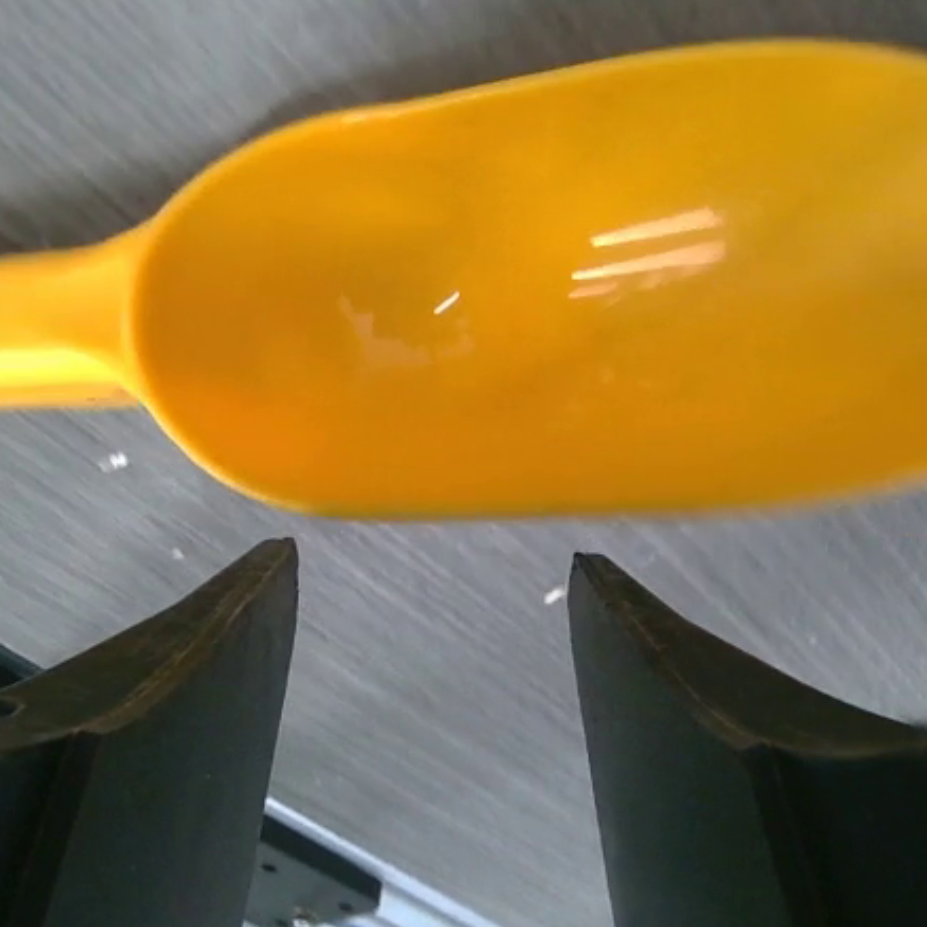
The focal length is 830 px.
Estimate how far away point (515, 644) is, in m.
0.220
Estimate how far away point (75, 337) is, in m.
0.126
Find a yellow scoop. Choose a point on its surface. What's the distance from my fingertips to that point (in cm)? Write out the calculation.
Where the fingertips would meet: at (429, 565), depth ≈ 14.9 cm
Yellow scoop: at (741, 274), depth ≈ 12.7 cm
Ahead = object depth - fingertip depth = 12.7 - 14.9 = -2.2 cm
Right of the fingertips ≈ 4.8 cm
Down from the fingertips ≈ -4.7 cm
Total distance = √(ahead² + right² + down²) = √((-2.2)² + 4.8² + (-4.7)²) = 7.1 cm
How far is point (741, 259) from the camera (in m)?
0.126
